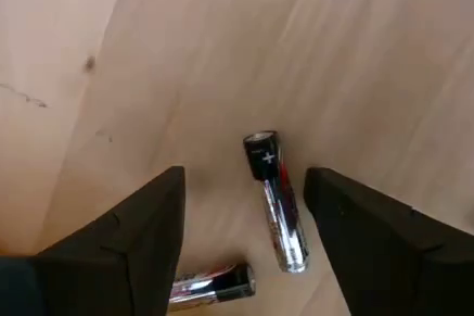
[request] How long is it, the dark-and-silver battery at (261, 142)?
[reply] 4.3 cm
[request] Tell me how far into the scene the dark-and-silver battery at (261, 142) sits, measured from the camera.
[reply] 9.7 cm
